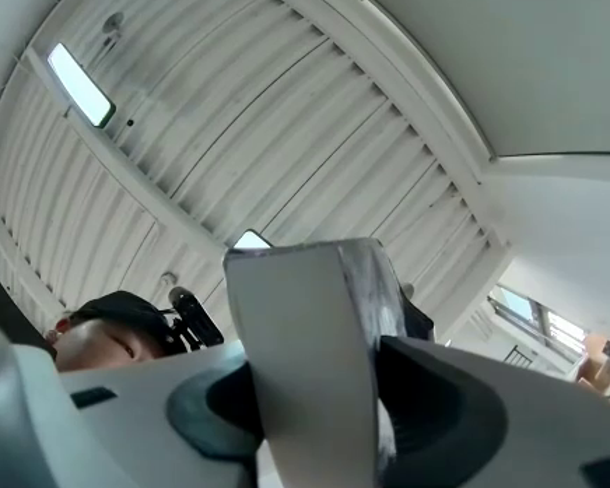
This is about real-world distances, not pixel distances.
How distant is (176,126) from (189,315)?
4.954 ft

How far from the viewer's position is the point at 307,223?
1.53 meters

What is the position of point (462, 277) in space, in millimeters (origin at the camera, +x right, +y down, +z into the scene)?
(1679, 385, 1902)

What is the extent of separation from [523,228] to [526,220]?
0.15 metres

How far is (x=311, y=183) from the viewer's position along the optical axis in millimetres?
1455

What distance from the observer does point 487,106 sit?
96.5 cm

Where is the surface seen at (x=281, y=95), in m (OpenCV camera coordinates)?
(-0.182, -1.003, 1.265)

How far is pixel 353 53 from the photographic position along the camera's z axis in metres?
1.17

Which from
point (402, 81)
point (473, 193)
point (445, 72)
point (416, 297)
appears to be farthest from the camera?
point (416, 297)

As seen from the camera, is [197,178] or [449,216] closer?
[197,178]

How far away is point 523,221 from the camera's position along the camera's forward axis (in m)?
1.25

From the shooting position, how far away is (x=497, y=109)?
36.08 inches

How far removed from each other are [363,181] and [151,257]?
169.8cm

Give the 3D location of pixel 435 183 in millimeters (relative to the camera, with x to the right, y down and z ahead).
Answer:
(1128, -523, 1583)

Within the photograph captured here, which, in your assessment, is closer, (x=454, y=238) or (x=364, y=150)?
(x=364, y=150)

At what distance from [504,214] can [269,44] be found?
2.40 metres

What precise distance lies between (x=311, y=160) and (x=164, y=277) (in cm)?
144.5

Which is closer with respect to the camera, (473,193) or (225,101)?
(225,101)

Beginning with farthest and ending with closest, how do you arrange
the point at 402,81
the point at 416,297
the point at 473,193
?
1. the point at 416,297
2. the point at 473,193
3. the point at 402,81

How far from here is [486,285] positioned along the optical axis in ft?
5.54

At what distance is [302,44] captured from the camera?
115.8cm

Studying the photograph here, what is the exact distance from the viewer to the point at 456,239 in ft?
5.79

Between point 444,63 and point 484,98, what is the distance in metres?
0.37
